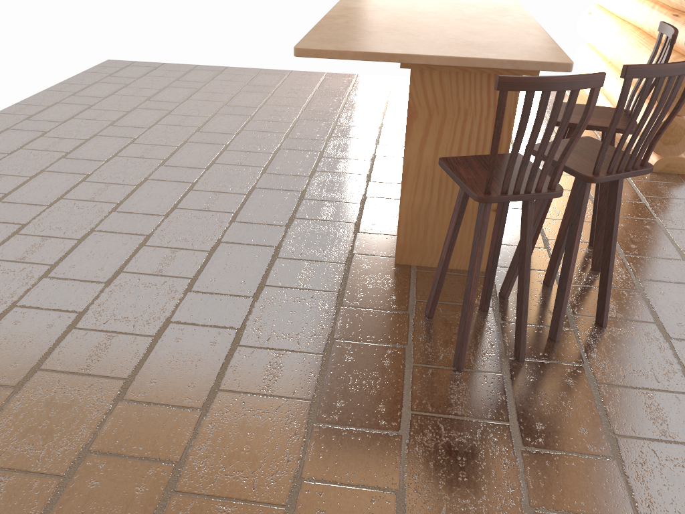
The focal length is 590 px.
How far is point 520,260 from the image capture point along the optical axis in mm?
2570

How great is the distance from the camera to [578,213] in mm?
2646

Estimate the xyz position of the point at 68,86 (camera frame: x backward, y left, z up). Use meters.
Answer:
(-6.49, 3.00, 1.86)

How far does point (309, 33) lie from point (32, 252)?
2.05 meters

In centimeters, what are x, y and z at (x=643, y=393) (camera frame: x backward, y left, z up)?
(-259, -131, -60)

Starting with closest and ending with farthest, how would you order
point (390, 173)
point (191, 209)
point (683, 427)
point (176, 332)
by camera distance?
point (683, 427) < point (176, 332) < point (191, 209) < point (390, 173)

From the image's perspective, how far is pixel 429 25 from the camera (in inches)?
125

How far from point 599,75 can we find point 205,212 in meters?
2.66

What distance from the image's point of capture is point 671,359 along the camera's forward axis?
279 cm

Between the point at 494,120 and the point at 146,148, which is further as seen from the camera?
the point at 146,148

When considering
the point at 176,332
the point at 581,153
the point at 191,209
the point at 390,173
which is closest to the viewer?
the point at 581,153

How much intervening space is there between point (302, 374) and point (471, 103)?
61.2 inches

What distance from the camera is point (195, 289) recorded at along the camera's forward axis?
3.19 meters

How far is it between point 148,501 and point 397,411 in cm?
101

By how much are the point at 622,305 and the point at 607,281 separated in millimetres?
382

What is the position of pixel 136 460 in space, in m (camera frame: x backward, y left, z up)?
(-2.21, 0.77, -0.76)

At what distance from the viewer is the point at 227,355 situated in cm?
273

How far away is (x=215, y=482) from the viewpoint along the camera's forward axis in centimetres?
214

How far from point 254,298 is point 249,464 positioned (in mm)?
1084

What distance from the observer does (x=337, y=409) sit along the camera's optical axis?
96.8 inches

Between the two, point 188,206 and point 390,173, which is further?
point 390,173

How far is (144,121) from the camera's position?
5552 mm

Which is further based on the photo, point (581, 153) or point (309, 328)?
point (309, 328)
